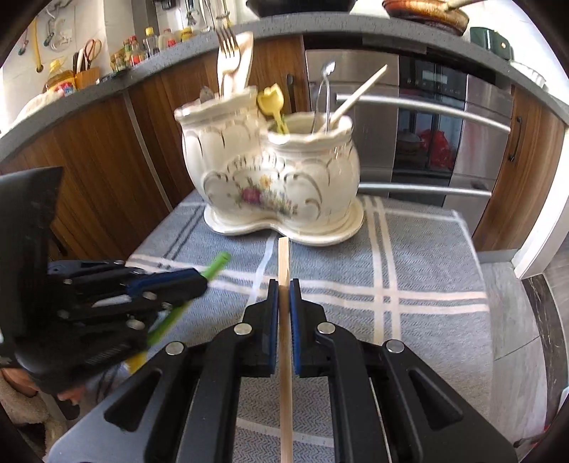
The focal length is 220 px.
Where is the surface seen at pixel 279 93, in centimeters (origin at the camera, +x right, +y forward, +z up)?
(-0.2, 17.3, 13.0)

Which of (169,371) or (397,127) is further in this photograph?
(397,127)

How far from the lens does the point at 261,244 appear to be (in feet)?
0.78

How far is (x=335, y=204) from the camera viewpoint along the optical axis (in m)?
0.18

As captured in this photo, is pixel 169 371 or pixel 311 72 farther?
pixel 311 72

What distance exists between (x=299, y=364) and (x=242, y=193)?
0.16 meters

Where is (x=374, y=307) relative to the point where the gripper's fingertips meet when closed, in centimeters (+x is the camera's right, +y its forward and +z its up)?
(7.7, 3.7, -2.6)

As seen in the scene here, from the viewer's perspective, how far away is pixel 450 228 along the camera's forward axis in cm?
21.3

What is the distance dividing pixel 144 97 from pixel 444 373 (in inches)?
29.09

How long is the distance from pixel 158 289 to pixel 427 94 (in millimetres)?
576

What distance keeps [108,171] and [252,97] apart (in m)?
0.47

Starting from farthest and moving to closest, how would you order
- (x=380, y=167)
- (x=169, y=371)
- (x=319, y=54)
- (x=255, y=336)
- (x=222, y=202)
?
(x=380, y=167)
(x=319, y=54)
(x=222, y=202)
(x=255, y=336)
(x=169, y=371)

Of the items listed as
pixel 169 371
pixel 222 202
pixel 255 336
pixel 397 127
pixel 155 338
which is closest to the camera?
pixel 169 371

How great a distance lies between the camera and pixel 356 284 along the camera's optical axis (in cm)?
18.7

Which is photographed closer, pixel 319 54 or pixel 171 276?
pixel 171 276

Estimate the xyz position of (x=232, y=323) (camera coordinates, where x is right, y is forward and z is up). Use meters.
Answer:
(-0.043, 0.173, -0.077)

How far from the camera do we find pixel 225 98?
14.9cm

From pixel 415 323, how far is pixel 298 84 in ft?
1.51

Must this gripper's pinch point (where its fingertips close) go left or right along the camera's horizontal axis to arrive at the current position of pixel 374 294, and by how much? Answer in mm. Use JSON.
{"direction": "right", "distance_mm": 80}

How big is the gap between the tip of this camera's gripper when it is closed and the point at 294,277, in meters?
0.07

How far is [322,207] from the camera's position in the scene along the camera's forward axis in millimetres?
178

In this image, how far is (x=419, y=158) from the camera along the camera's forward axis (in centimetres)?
45.0

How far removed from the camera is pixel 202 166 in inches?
7.11

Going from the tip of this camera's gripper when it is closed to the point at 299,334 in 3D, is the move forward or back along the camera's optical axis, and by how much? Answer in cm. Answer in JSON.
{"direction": "back", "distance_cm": 5.0}

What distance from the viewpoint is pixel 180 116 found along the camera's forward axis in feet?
0.52

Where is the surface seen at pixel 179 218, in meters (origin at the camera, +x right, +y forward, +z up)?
(-0.154, 0.303, 0.023)

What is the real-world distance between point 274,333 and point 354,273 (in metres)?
0.14
